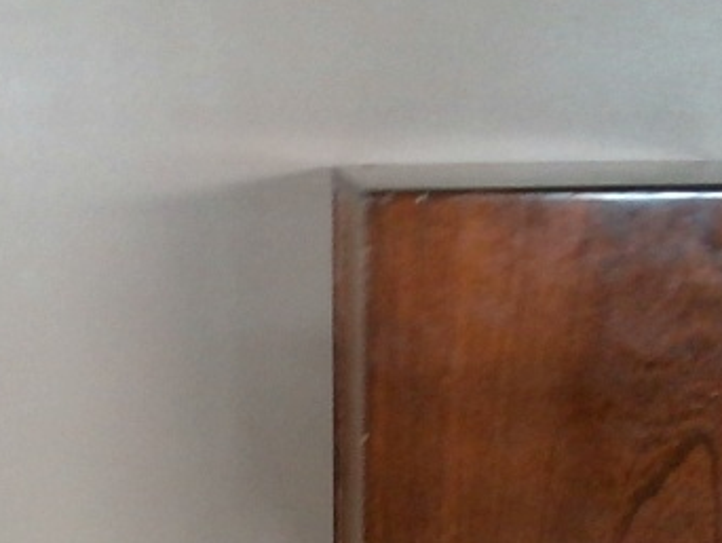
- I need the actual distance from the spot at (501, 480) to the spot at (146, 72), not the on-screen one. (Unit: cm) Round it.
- Approximately 35 cm.
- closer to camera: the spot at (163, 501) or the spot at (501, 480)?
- The spot at (501, 480).
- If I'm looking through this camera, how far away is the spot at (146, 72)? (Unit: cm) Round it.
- Approximately 54 cm.
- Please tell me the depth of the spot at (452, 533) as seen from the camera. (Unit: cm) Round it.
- Approximately 39 cm.
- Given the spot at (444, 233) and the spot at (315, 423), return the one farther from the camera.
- The spot at (315, 423).
